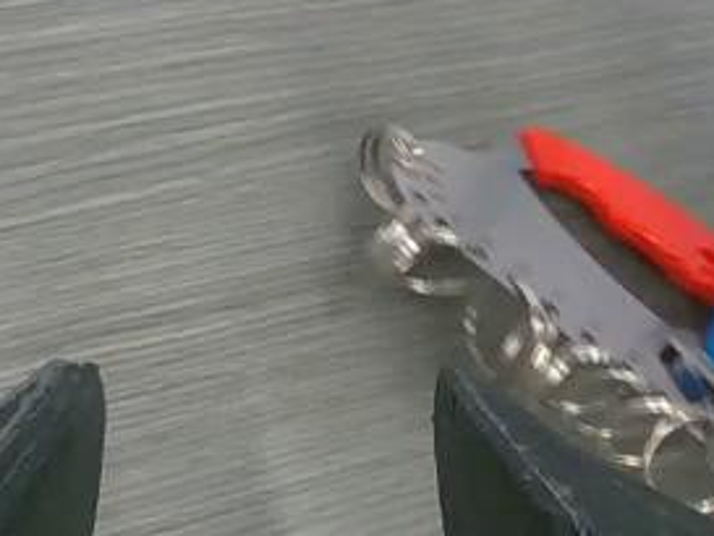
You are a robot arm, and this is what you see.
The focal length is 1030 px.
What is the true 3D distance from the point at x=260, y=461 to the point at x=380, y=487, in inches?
1.1

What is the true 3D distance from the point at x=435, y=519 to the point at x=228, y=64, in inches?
5.0

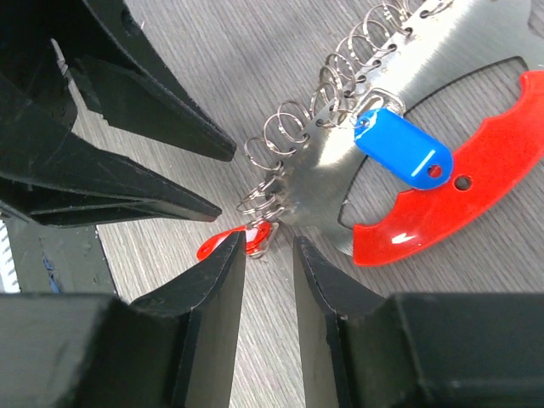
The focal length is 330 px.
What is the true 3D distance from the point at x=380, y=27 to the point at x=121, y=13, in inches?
4.8

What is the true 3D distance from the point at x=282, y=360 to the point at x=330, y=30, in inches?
7.1

